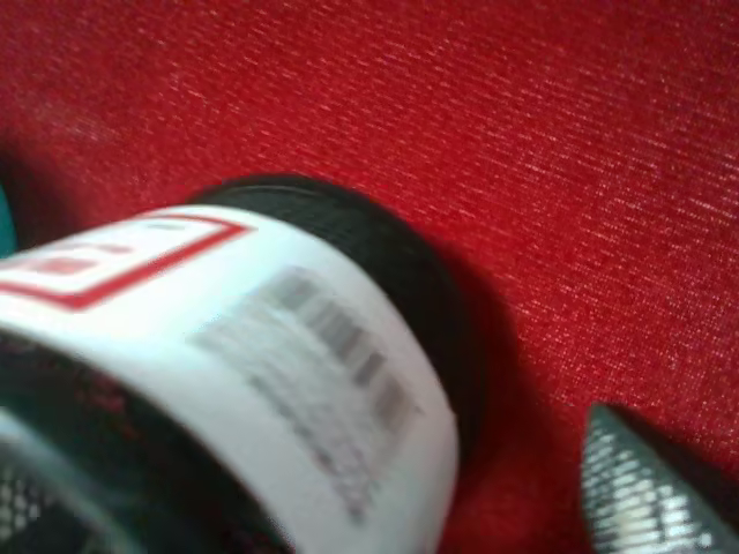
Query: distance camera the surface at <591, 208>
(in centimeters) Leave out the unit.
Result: 14.8
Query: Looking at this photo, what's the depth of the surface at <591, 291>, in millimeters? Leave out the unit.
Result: 146
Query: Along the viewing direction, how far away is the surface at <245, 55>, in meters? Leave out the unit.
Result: 0.170
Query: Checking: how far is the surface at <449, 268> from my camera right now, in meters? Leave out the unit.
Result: 0.153
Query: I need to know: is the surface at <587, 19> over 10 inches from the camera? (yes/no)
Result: No.
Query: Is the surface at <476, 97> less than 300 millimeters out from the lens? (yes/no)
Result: Yes.
